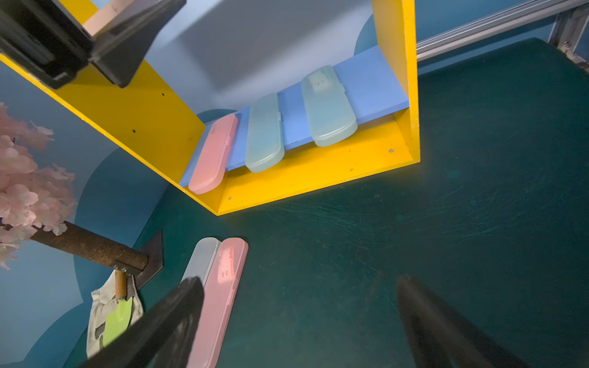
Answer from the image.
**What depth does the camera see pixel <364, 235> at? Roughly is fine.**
I'd say 38 centimeters.

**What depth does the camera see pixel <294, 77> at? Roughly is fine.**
I'd say 60 centimeters.

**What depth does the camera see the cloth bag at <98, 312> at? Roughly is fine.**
I'd say 55 centimeters.

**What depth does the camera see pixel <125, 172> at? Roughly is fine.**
I'd say 73 centimeters.

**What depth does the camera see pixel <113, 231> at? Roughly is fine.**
I'd say 67 centimeters.

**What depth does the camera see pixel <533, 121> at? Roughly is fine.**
I'd say 36 centimeters.

